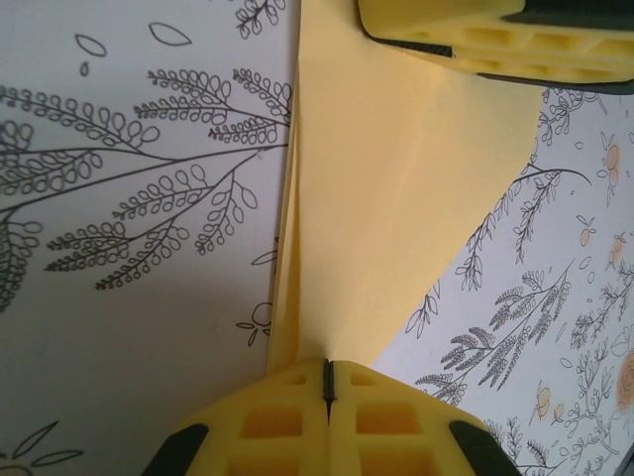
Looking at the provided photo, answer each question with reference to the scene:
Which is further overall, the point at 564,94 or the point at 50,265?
the point at 564,94

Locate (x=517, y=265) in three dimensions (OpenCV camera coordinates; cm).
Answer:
(7.3, 1.0, 14.3)

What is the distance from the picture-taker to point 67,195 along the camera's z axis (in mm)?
63

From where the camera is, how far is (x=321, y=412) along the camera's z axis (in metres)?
0.067

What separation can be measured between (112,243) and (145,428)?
0.037 m

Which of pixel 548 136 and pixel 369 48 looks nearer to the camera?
pixel 369 48

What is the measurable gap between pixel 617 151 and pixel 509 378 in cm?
12.3

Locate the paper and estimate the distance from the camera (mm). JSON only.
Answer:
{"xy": [396, 198], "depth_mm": 104}

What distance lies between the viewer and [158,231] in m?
0.072

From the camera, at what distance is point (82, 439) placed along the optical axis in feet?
0.224

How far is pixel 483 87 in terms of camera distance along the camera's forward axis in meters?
0.120

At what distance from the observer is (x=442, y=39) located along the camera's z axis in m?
0.080

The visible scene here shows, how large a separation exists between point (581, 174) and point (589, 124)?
0.84 inches

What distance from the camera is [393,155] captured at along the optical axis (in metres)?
0.101

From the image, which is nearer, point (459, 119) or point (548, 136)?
point (459, 119)

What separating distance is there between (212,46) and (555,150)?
0.446 feet

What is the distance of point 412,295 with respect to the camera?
0.368 feet

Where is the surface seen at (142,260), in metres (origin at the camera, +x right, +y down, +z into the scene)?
(-0.033, 0.004, 0.071)
